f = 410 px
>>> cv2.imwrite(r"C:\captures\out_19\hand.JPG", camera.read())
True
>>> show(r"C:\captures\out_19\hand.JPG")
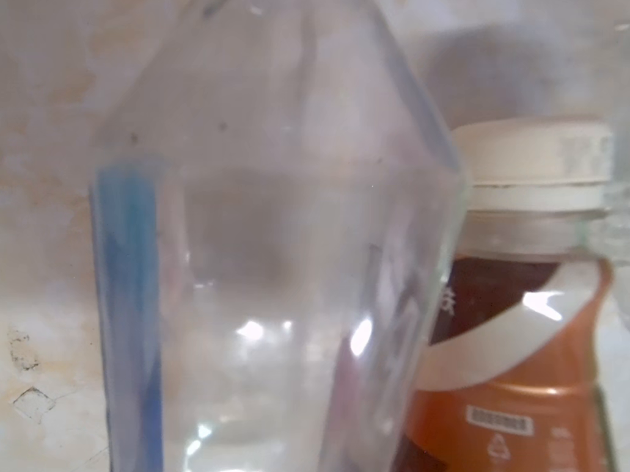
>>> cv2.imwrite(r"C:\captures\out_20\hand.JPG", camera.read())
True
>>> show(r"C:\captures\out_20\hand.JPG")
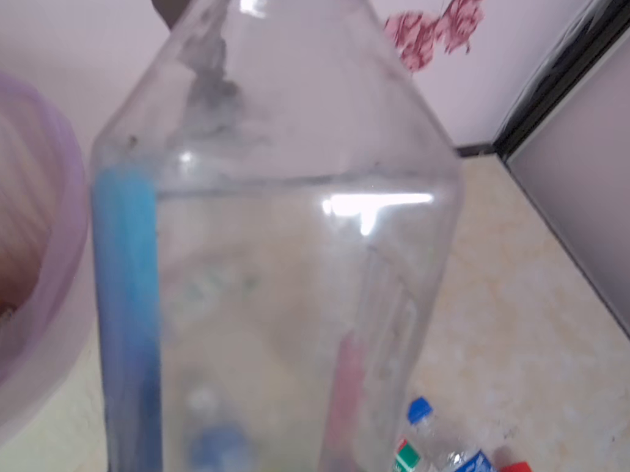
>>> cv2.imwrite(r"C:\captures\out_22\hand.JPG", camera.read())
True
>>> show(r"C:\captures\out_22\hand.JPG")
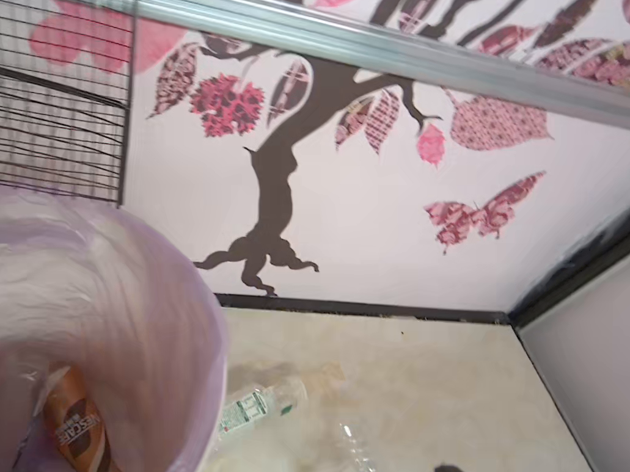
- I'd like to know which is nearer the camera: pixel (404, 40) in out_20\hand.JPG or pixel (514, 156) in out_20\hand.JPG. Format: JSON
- {"estimate": "pixel (404, 40) in out_20\\hand.JPG"}
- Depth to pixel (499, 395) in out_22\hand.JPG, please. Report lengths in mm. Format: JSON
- {"estimate_mm": 790}
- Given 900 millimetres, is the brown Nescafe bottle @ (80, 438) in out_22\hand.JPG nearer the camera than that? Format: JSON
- {"estimate": true}
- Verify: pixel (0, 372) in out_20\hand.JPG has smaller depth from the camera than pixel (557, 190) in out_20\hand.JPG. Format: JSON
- {"estimate": true}
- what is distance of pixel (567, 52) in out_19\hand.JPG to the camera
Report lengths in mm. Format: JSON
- {"estimate_mm": 121}
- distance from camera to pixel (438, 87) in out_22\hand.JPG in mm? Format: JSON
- {"estimate_mm": 538}
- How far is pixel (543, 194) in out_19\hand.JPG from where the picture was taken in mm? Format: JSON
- {"estimate_mm": 97}
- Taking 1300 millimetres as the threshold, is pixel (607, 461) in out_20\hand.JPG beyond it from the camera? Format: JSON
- {"estimate": false}
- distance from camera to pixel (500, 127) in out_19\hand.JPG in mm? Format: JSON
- {"estimate_mm": 98}
